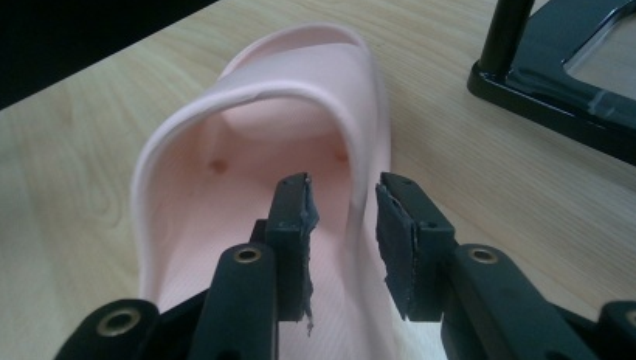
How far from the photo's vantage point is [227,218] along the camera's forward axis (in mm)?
157

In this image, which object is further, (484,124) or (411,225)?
(484,124)

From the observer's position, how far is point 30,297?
0.162 metres

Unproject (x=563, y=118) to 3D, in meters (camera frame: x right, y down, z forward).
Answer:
(0.125, -0.031, 0.171)

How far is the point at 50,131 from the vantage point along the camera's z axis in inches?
9.38

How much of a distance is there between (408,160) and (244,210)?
8.9 cm

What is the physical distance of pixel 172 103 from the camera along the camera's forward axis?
0.238 m

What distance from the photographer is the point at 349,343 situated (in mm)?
111

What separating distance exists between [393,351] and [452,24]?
0.752 ft

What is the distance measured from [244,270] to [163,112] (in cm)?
20.4

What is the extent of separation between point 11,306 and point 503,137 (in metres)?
0.261

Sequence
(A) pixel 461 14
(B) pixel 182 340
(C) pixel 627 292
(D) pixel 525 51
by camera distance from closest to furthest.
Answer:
(B) pixel 182 340
(C) pixel 627 292
(D) pixel 525 51
(A) pixel 461 14

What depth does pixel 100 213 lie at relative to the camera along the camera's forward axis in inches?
7.39

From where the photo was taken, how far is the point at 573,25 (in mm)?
206

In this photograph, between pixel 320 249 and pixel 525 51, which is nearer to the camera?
pixel 320 249

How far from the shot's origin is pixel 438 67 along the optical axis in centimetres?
22.1

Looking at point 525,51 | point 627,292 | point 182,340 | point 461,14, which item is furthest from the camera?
point 461,14

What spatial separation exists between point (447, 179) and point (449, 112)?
48mm

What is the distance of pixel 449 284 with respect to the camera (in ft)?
0.230

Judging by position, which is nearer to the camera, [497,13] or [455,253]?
[455,253]

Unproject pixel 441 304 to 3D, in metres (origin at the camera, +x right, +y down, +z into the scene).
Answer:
(0.027, 0.027, 0.073)

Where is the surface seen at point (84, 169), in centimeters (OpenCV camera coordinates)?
(-14.7, -0.6, 21.0)

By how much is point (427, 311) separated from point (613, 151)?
15.3 cm
